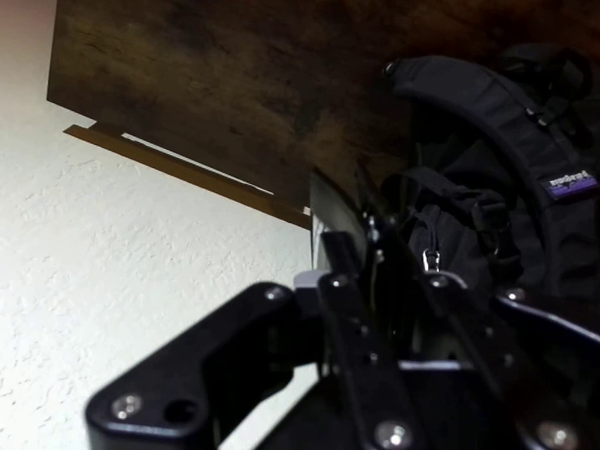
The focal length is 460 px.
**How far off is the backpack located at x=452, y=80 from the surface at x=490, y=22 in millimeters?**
105 millimetres.

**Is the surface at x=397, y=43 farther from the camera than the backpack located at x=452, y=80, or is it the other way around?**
The surface at x=397, y=43.

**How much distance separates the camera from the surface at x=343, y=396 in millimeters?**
82 millimetres.

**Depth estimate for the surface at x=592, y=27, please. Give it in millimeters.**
458 millimetres.

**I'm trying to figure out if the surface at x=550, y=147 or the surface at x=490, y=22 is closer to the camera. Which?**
The surface at x=550, y=147.

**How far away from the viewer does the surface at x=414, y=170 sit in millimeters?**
403 millimetres.

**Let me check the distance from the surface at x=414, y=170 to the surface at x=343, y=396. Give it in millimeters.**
342 millimetres.

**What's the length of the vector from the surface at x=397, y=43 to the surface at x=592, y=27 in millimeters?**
184 millimetres.

